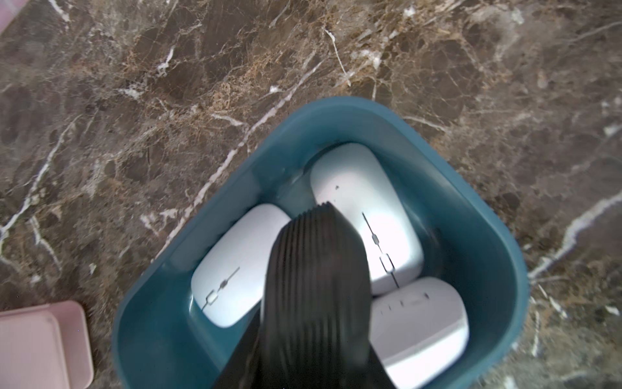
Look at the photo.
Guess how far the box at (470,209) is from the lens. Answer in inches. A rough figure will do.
I'd estimate 4 in.
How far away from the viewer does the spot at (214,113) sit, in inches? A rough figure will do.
8 in.
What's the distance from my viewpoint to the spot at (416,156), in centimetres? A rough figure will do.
12 cm or so.
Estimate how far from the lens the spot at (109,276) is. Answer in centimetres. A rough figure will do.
Roughly 23 cm from the viewpoint.
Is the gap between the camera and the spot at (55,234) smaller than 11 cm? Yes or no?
no
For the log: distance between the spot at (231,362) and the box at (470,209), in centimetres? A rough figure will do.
Estimated: 12 cm.
